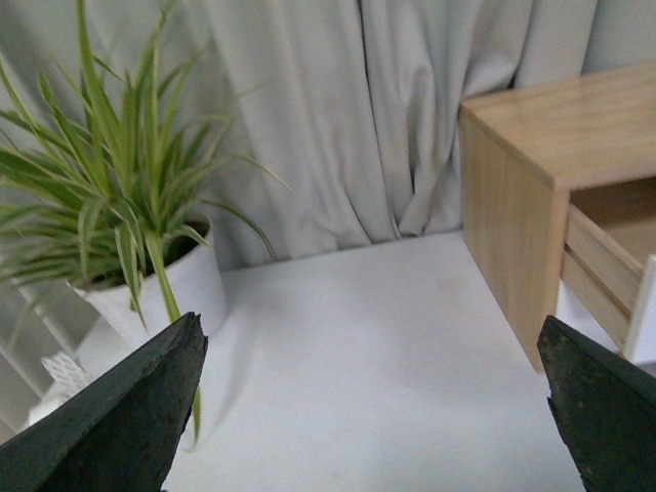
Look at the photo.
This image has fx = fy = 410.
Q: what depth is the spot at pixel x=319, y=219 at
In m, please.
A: 0.618 m
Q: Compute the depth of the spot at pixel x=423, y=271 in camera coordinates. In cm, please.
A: 57.3 cm
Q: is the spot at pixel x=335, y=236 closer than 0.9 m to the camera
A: yes
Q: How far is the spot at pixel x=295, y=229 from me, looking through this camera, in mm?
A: 625 mm
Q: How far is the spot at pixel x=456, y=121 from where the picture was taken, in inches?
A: 20.2 in
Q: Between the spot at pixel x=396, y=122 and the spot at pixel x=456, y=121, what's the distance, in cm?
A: 7.8 cm
